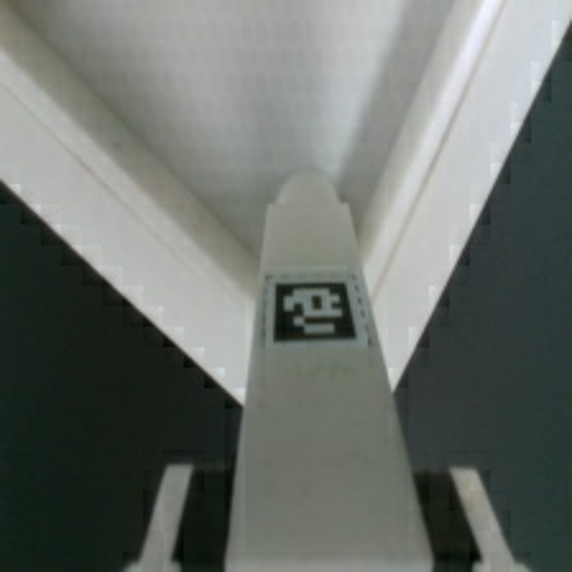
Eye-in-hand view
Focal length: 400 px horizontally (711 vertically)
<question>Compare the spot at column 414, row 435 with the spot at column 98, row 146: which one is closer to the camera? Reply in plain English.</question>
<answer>Should be the spot at column 98, row 146.</answer>
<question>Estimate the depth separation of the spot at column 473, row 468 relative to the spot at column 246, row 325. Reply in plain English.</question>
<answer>Roughly 4.5 cm.</answer>
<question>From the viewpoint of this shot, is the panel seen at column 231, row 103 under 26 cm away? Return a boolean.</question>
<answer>true</answer>
